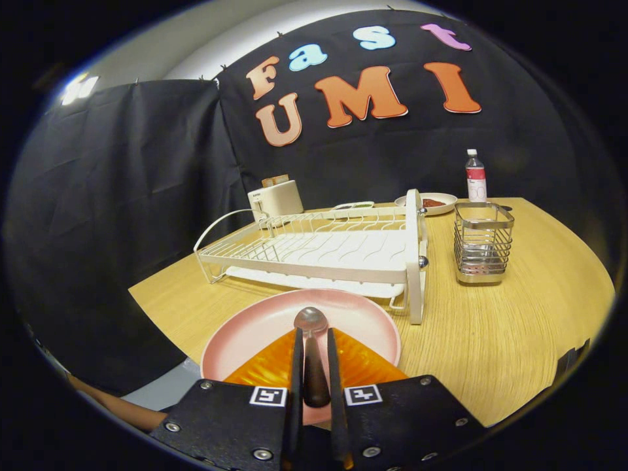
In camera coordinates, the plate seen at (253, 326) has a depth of 9 inches.
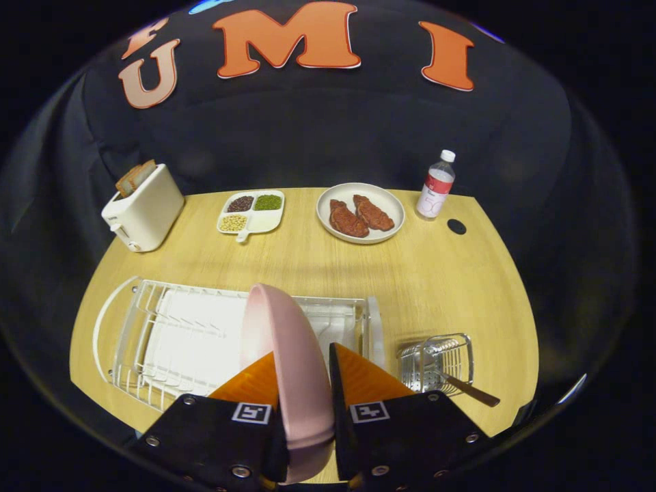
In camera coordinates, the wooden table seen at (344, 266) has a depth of 16 inches.
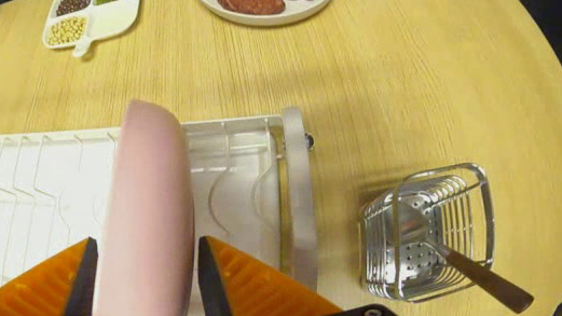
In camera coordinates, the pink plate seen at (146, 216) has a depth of 4 inches.
